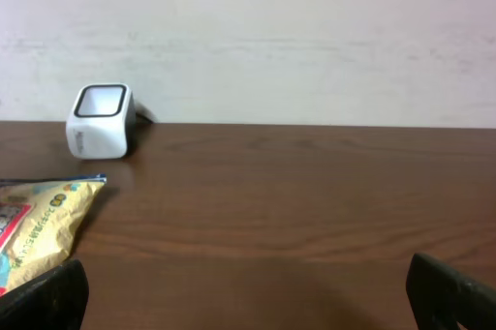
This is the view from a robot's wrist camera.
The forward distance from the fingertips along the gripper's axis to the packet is 16.3 cm.
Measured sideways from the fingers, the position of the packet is 21.7 cm to the left.
